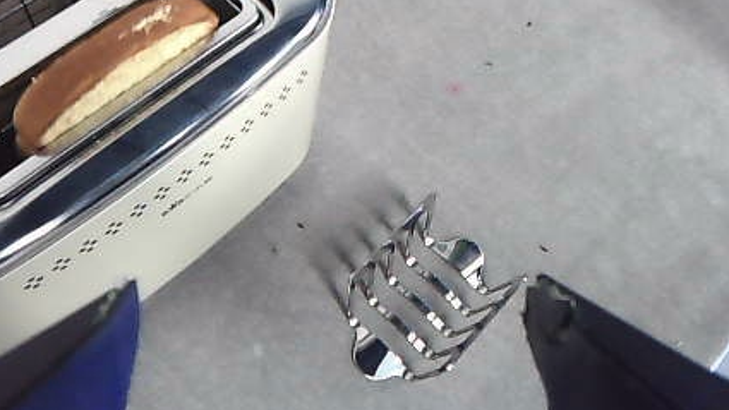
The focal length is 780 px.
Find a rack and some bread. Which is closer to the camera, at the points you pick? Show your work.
Rack: pixel (422, 290), depth ≈ 50.9 cm
Bread: pixel (119, 71), depth ≈ 33.3 cm
Depths: 33.3 < 50.9
Answer: bread
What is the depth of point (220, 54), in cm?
36.1
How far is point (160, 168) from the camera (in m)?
0.346
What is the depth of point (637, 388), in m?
0.093
